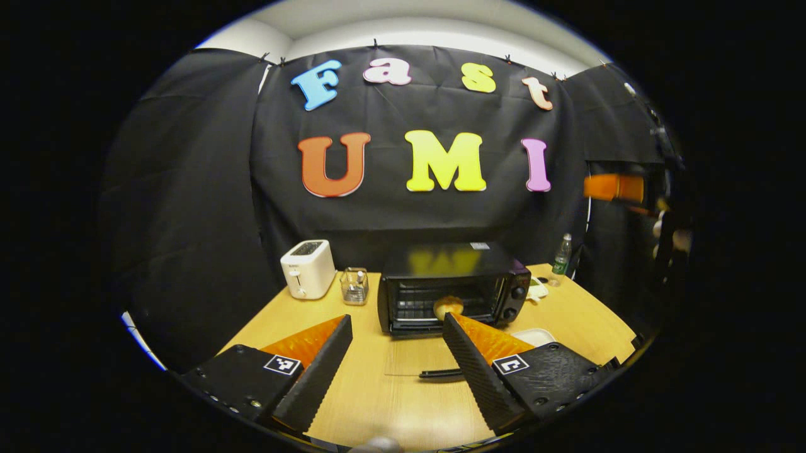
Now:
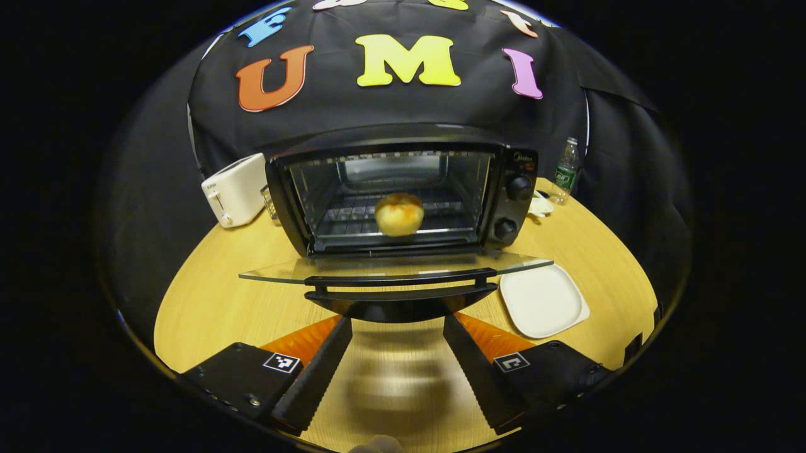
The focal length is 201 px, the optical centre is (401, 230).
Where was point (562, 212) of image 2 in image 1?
[557, 292]
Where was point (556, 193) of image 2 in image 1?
[553, 277]
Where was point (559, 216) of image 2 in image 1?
[553, 297]
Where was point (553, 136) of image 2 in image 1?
[557, 222]
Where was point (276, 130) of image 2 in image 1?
[337, 219]
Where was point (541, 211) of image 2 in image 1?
[539, 295]
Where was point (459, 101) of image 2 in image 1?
[484, 204]
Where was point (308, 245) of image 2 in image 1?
[390, 324]
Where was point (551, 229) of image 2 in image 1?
[545, 309]
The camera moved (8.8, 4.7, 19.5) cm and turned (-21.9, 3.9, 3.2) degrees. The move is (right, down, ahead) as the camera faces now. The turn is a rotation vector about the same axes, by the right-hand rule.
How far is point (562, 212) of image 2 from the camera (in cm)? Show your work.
In image 1: (557, 292)
Lens distortion: too large to triangulate
Depth by eye ≈ 37.0 cm
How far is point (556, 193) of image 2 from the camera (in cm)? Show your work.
In image 1: (553, 277)
Lens distortion: too large to triangulate
Depth by eye ≈ 39.0 cm
